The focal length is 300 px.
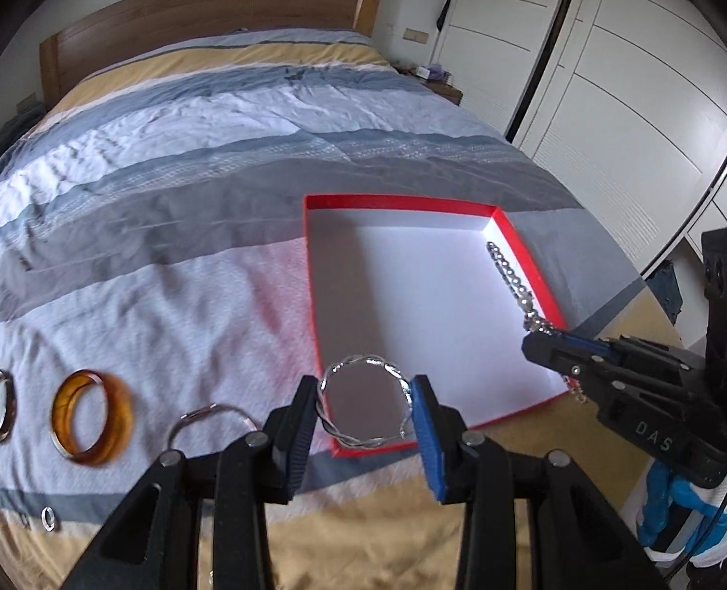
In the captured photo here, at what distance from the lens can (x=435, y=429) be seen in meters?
0.083

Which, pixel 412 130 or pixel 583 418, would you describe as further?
pixel 412 130

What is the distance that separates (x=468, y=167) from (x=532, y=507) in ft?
1.614

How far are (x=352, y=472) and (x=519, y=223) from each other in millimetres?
360

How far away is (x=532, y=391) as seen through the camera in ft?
0.708

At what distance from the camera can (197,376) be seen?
178 mm

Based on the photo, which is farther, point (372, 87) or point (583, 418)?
point (372, 87)

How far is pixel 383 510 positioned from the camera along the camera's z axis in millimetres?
147

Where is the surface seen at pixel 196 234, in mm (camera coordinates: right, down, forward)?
(-162, -60, 251)

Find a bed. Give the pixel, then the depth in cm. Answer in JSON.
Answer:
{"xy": [186, 140], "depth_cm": 37.8}

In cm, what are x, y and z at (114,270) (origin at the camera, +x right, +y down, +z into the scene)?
(-23.3, -2.5, 20.4)

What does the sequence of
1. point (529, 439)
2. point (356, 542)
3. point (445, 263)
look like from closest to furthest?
point (356, 542) < point (529, 439) < point (445, 263)

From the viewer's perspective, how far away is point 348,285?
243mm

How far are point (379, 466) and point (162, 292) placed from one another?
8.35 inches

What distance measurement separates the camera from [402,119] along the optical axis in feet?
1.790

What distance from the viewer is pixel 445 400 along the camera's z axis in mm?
203

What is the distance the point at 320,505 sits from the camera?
0.146 meters

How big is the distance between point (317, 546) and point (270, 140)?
0.482 metres
